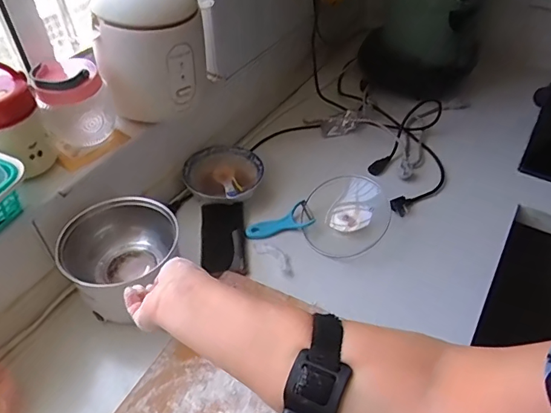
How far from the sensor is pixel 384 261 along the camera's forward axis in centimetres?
80.4

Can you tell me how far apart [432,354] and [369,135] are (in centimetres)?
81.4

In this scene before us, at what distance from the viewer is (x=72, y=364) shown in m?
0.852

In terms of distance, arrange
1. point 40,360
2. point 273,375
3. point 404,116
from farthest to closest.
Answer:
point 404,116
point 40,360
point 273,375

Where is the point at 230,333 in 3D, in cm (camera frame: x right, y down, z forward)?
(-3.3, 9.3, 32.9)

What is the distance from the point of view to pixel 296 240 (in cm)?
81.2

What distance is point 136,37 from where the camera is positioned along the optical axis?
681 mm

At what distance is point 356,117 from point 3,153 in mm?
714

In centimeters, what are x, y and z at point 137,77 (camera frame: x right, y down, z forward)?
(-21.6, -20.2, 72.7)

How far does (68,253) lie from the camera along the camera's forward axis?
0.648 meters

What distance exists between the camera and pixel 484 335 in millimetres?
798

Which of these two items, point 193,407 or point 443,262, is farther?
point 443,262

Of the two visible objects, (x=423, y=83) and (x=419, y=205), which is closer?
(x=419, y=205)

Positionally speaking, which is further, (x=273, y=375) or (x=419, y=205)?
(x=419, y=205)

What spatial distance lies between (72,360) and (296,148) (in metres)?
0.649

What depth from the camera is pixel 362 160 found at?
3.441 feet

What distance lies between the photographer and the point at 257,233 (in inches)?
32.49

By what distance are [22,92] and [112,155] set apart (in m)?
0.164

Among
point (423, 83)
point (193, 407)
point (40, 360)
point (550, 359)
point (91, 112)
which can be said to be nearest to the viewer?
point (550, 359)

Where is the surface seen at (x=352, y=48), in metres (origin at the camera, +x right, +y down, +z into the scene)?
(0.212, -0.431, 1.256)

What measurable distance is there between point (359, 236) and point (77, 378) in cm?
58.8

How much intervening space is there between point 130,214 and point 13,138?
0.186 meters

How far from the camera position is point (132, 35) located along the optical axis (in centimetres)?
67.8
